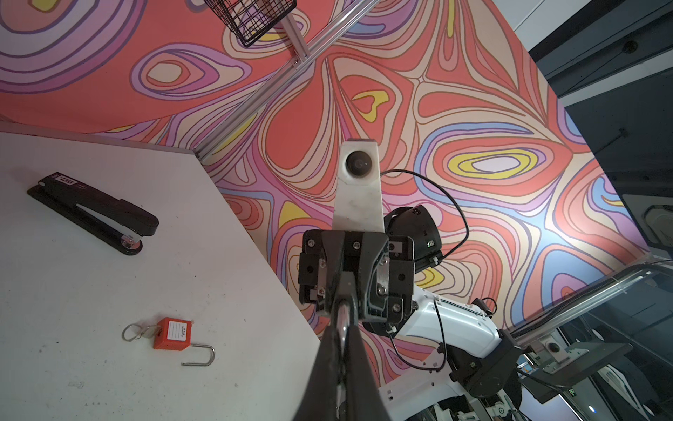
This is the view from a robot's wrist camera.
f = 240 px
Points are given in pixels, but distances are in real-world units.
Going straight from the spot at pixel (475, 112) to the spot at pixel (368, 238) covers 0.670 metres.
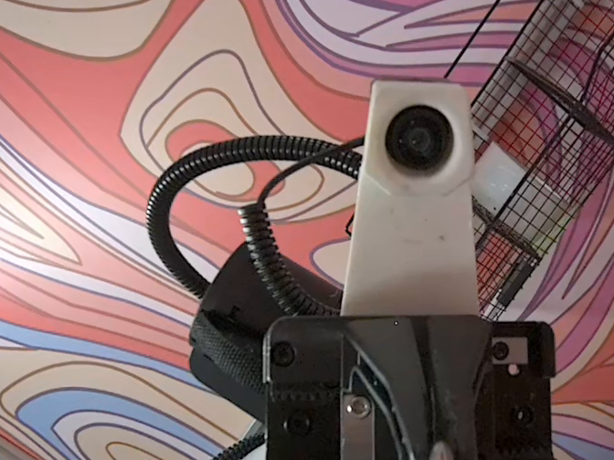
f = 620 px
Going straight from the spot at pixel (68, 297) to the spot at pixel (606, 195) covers 0.636 metres.
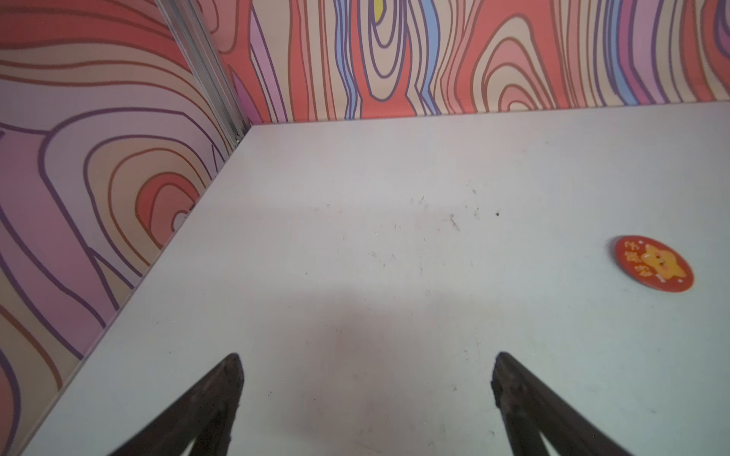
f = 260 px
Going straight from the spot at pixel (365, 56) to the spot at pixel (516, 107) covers 0.255 metres.
